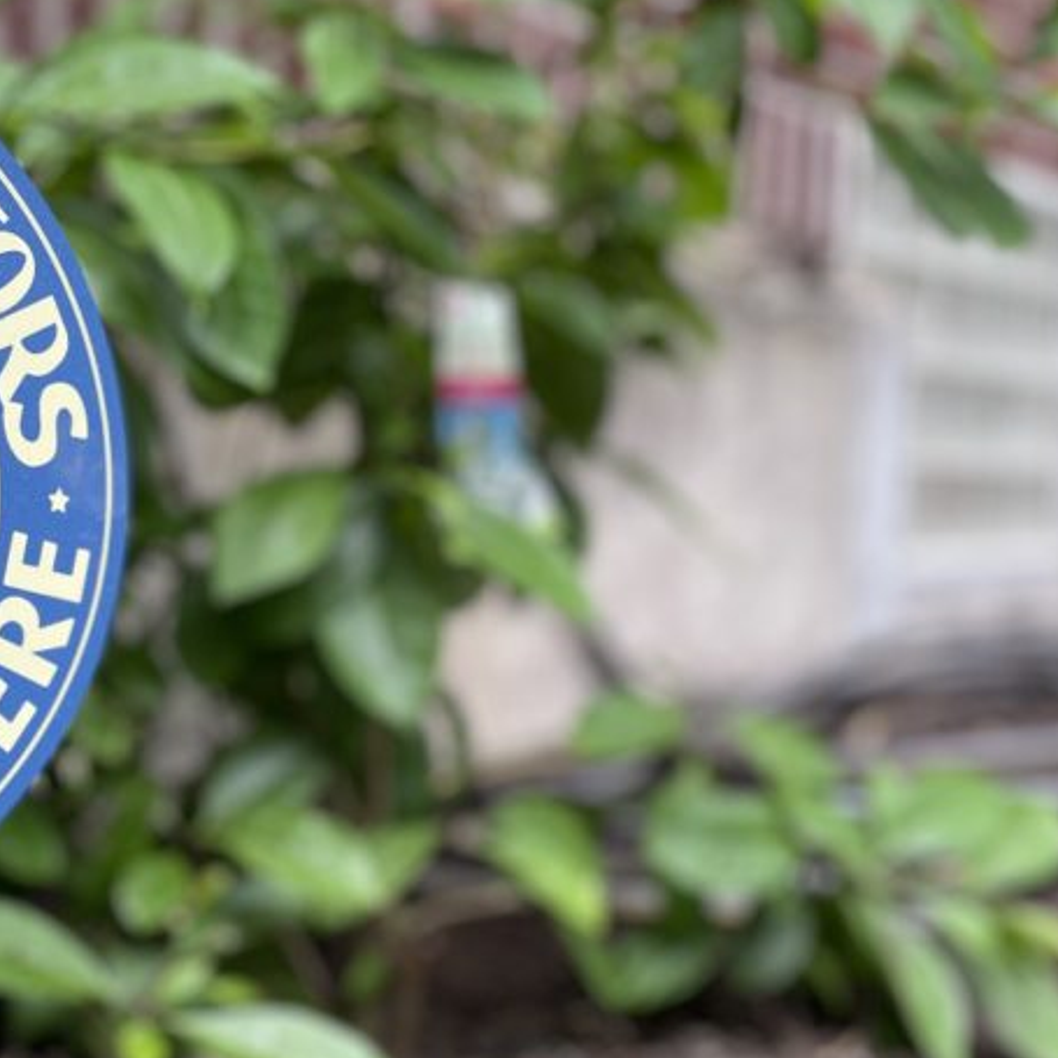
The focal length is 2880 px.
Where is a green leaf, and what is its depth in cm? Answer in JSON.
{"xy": [140, 80], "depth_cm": 118.7}
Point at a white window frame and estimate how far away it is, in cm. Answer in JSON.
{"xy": [910, 352], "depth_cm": 313.2}
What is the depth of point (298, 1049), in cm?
131.0
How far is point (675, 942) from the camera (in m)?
1.718
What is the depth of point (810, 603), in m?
2.929
